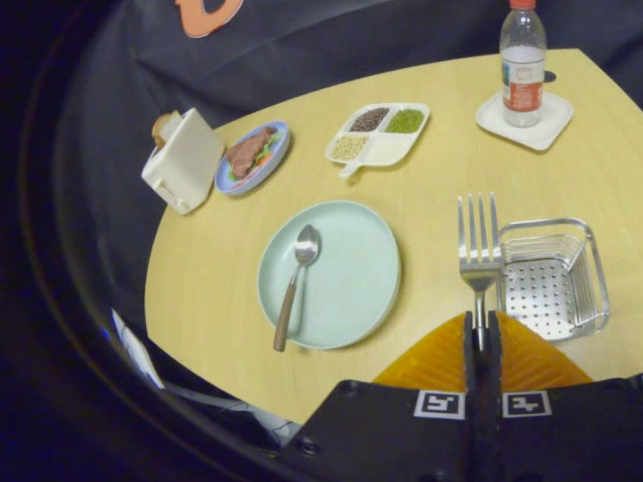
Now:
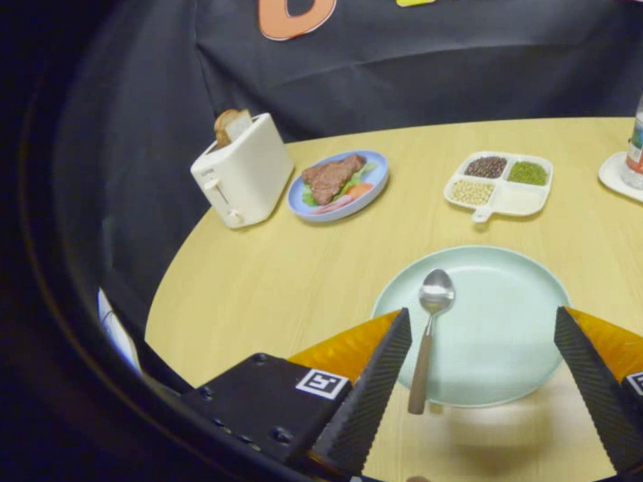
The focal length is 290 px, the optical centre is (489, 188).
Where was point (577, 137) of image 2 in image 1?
[473, 78]
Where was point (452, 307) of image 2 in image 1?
[318, 258]
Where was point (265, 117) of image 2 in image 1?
[191, 112]
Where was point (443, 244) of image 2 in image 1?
[318, 200]
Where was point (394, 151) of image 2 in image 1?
[301, 116]
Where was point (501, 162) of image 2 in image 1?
[383, 113]
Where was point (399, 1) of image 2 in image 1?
out of view
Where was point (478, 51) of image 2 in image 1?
[379, 6]
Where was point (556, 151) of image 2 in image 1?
[446, 94]
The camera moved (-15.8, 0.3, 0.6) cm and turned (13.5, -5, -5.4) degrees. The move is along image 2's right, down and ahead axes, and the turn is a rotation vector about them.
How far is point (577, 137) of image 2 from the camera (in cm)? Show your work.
Same point in image 1: (473, 78)
Lens distortion: too large to triangulate
Depth ≈ 61.4 cm
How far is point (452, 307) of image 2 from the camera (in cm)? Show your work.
Same point in image 1: (318, 258)
Lens distortion: too large to triangulate
Depth ≈ 28.4 cm
